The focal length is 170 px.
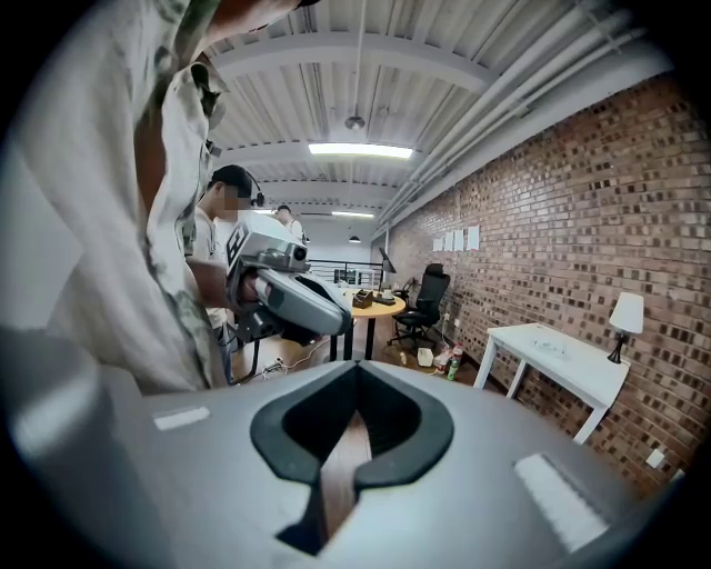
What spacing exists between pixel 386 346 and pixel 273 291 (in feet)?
7.062

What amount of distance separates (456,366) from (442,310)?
1093mm

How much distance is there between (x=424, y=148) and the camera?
2169 millimetres

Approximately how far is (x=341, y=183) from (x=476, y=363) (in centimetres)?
439.0

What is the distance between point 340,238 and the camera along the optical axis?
487.1 centimetres

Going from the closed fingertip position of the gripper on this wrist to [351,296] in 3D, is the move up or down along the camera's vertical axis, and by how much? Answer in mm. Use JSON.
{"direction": "down", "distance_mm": 110}

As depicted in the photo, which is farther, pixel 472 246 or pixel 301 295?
pixel 472 246

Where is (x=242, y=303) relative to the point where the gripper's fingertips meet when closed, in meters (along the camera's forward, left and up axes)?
(0.062, 0.123, 0.025)

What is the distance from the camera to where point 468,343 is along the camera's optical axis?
173.4 cm

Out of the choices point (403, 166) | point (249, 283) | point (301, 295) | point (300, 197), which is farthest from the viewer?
point (300, 197)

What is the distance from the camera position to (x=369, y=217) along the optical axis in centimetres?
497.1

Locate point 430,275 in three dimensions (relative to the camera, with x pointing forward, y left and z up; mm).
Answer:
(2210, -1015, 53)

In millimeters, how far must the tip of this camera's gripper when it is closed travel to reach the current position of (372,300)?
1389

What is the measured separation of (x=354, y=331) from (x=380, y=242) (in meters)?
3.452

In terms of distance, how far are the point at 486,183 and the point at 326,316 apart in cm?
232.3

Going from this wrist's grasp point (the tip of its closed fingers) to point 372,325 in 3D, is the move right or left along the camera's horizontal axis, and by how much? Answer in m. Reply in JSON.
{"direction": "right", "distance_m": 0.170}

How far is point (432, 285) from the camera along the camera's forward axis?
2110 mm

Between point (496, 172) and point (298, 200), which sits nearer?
point (496, 172)

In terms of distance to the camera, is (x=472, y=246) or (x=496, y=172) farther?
(x=472, y=246)

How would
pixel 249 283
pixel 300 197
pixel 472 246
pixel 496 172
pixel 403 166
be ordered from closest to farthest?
1. pixel 249 283
2. pixel 496 172
3. pixel 472 246
4. pixel 403 166
5. pixel 300 197

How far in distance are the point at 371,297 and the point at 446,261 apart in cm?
169.6

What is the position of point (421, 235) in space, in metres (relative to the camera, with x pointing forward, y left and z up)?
(3.327, -1.350, 0.919)

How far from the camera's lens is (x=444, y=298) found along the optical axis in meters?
2.365

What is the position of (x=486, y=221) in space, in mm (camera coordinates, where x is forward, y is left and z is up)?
(1561, -1448, 643)

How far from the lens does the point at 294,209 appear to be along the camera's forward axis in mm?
4663

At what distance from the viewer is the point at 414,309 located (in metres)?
2.187

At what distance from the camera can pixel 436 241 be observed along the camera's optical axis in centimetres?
271.9
